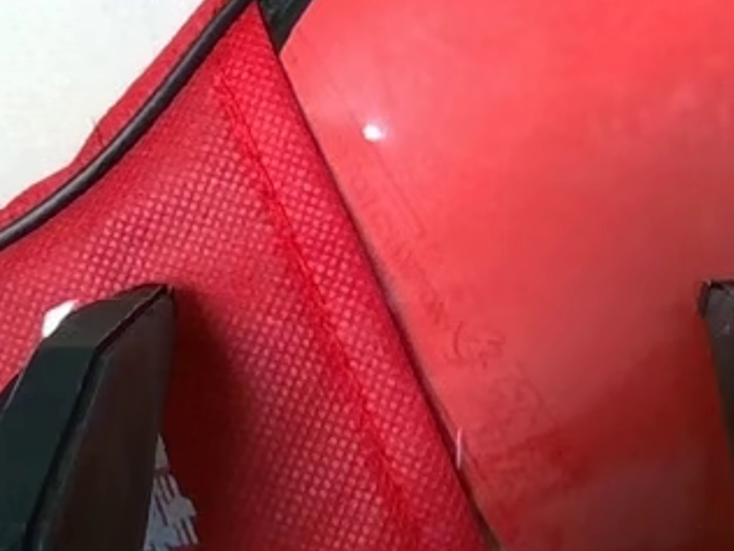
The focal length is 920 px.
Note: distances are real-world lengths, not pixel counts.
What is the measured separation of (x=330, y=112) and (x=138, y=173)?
29mm

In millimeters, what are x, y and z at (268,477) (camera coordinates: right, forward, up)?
(-14, 127, -28)

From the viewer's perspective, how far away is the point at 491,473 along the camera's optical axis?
0.13 metres

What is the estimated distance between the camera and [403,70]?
133 millimetres

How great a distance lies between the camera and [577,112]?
0.423 ft

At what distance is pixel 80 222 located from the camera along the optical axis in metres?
0.13

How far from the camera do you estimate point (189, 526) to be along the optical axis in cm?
12.8

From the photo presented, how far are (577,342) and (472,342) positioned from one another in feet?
0.05

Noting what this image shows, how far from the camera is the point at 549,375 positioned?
12.6 cm

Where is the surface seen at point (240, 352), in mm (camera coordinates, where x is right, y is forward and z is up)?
(-18, 129, -11)

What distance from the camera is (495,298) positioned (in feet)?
0.42

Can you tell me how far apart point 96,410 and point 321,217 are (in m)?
0.05

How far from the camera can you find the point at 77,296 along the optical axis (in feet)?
0.43

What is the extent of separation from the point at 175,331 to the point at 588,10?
75 mm

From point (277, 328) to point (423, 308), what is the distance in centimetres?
2.1

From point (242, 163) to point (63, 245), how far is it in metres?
0.03

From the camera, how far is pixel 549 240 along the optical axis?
0.418ft

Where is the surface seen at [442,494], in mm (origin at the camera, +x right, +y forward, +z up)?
(10, 123, -29)
